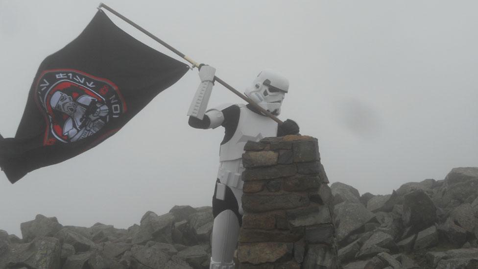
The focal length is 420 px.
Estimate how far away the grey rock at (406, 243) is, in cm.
682.0
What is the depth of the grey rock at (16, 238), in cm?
889.8
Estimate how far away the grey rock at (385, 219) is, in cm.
784.0
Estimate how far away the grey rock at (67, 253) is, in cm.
747.7
